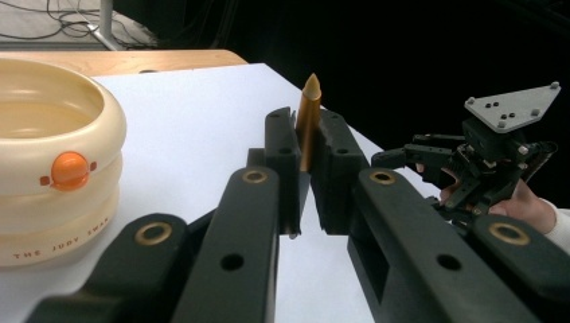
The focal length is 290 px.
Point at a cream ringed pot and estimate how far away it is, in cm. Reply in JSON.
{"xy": [47, 167], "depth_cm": 14.3}
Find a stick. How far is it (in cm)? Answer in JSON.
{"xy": [307, 121], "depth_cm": 10.1}
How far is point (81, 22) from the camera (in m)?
1.824
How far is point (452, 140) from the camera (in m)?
0.331
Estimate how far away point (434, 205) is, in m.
0.276
